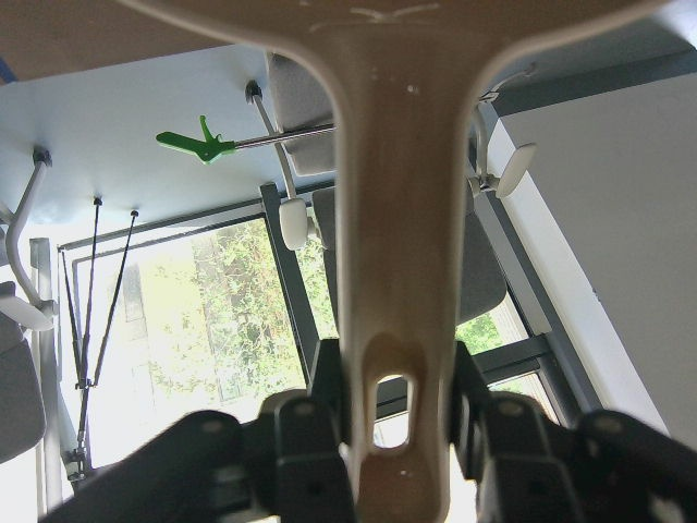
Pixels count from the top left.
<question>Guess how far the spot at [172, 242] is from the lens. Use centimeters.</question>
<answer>about 215.8 cm</answer>
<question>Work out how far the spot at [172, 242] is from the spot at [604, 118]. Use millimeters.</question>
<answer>about 1825 mm</answer>
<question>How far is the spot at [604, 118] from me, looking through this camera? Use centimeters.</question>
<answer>about 195.1 cm</answer>
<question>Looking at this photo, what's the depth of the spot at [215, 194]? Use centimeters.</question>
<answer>about 196.1 cm</answer>
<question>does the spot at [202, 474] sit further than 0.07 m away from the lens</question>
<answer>yes</answer>
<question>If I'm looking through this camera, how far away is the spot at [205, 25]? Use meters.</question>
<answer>about 0.114 m</answer>
